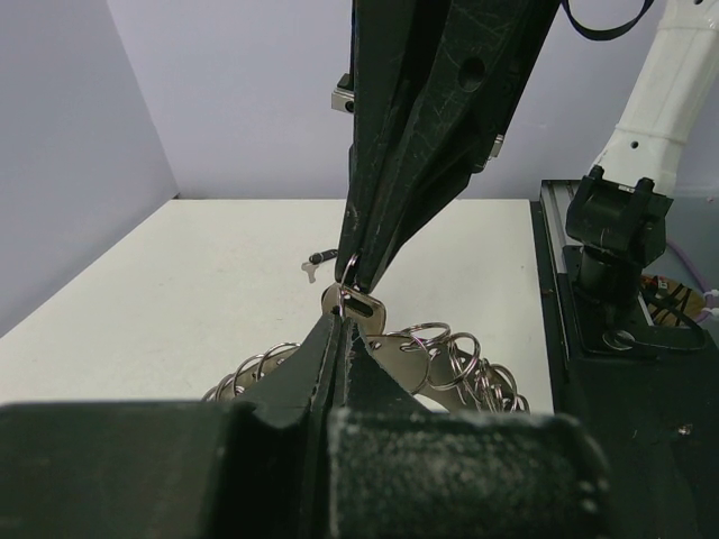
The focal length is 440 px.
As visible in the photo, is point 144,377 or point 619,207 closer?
point 619,207

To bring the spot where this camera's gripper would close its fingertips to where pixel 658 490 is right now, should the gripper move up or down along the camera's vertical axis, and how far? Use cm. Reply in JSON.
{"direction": "down", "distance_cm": 15.0}

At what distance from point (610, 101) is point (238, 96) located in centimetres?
61.7

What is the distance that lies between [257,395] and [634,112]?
1.500 feet

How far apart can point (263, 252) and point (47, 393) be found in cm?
33.3

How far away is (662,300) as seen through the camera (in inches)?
19.79

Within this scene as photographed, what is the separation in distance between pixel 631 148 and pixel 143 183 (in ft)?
2.661

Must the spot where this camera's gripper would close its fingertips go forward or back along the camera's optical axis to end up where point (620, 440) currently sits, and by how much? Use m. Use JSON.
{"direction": "forward", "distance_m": 0.226}

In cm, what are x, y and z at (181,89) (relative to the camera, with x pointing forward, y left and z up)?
(81.7, 32.7, 34.5)

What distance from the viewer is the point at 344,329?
127 millimetres

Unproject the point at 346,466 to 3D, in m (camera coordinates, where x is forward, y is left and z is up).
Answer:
(0.032, 0.001, -0.014)

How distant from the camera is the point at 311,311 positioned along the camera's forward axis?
0.563 m

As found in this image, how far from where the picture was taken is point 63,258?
697 millimetres

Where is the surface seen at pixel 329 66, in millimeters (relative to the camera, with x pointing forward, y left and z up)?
(729, 45, 345)

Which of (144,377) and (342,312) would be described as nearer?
(342,312)

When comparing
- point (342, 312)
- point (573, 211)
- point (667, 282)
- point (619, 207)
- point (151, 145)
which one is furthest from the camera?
point (151, 145)

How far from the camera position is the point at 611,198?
0.420 metres

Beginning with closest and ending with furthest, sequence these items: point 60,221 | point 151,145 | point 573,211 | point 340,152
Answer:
point 573,211, point 60,221, point 340,152, point 151,145

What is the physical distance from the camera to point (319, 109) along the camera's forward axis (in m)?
0.776

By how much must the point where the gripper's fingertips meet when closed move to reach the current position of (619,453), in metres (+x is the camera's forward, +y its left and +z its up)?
(0.216, -0.225, -0.132)

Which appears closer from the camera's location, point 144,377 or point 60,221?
point 144,377

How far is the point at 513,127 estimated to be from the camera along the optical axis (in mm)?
718

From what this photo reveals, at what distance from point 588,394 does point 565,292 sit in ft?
0.481

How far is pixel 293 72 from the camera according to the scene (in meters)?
0.748

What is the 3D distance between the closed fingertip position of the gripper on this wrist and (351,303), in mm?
13

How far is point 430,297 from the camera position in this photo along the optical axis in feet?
1.827

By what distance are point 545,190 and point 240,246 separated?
0.520 metres
